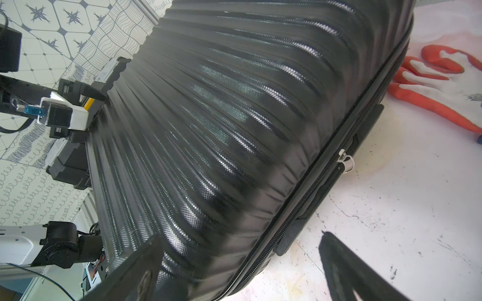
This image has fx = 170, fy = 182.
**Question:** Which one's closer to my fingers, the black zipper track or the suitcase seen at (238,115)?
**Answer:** The suitcase

